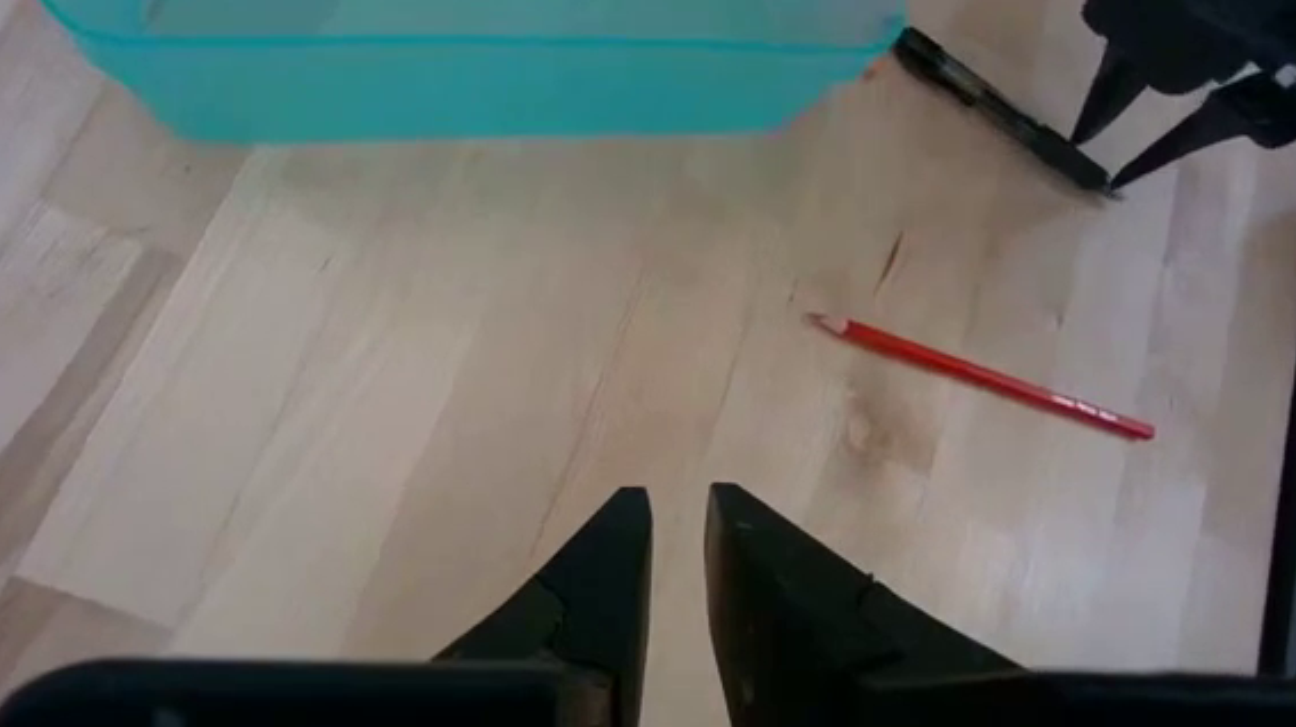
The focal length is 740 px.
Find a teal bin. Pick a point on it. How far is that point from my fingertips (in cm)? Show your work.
Where the fingertips would meet: pixel (674, 523), depth ≈ 11.0 cm
Teal bin: pixel (266, 58), depth ≈ 19.7 cm
Forward = object depth - fingertip depth = 19.7 - 11.0 = 8.7 cm
Right of the fingertips ≈ -10.1 cm
Down from the fingertips ≈ -10.9 cm
Total distance = √(forward² + right² + down²) = √(8.7² + (-10.1)² + (-10.9)²) = 17.2 cm
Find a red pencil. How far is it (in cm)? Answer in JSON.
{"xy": [851, 330], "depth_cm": 30.5}
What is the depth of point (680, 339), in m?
0.285
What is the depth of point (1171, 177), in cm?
36.9
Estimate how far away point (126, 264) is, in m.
0.239
